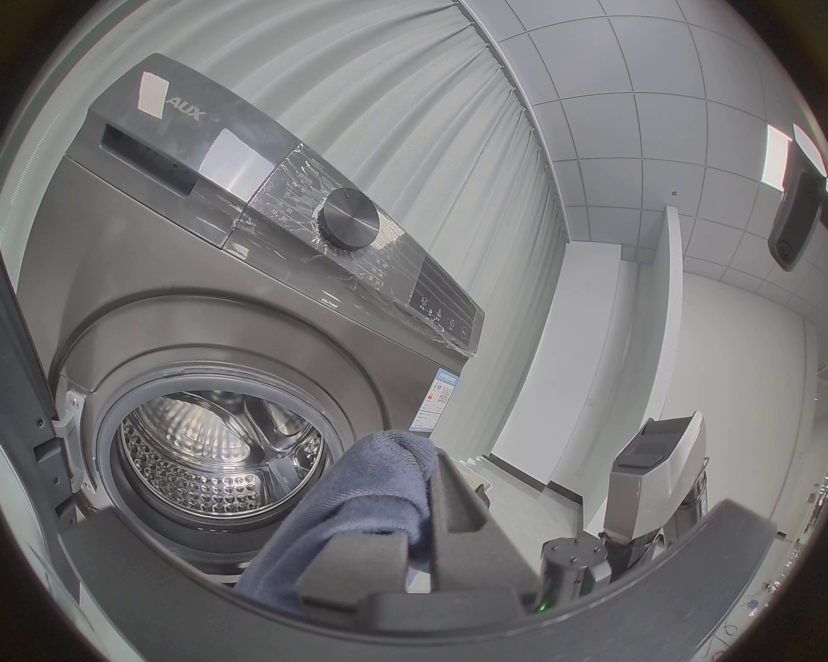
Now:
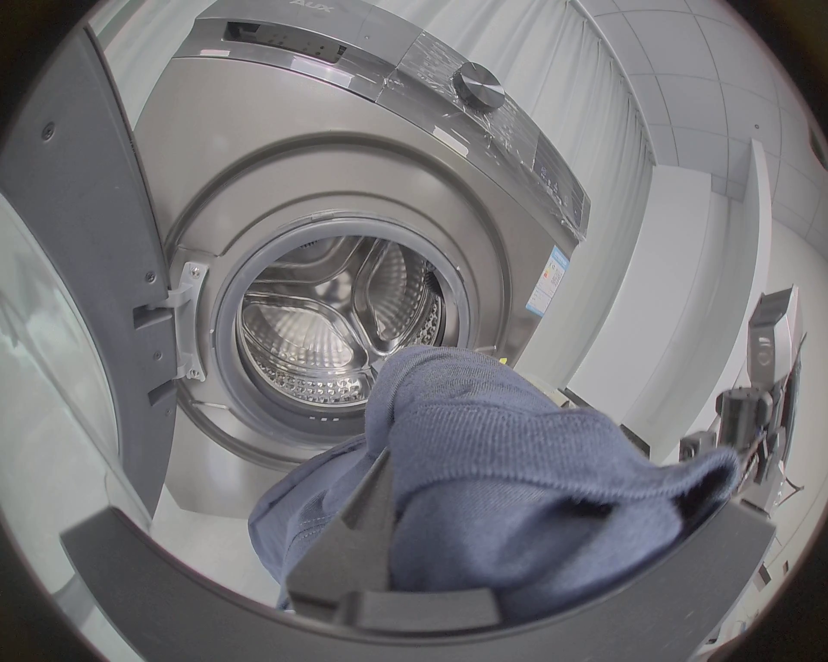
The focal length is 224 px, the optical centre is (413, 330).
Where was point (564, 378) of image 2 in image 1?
[486, 446]
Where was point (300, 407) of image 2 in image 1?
[188, 516]
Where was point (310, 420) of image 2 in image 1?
[198, 531]
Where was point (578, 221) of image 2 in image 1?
[467, 340]
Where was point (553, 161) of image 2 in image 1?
[440, 288]
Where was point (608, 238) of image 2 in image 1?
[521, 317]
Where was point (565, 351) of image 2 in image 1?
[485, 422]
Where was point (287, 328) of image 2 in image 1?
[181, 417]
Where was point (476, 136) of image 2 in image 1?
[339, 279]
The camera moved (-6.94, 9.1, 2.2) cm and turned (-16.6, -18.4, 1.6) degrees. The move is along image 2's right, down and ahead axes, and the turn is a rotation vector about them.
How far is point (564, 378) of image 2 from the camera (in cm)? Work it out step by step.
Match in image 1: (486, 446)
Lens distortion: too large to triangulate
Depth by eye ~ 190.6 cm
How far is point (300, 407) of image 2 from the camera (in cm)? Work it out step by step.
Match in image 1: (188, 516)
Lens distortion: too large to triangulate
Depth by eye ~ 32.0 cm
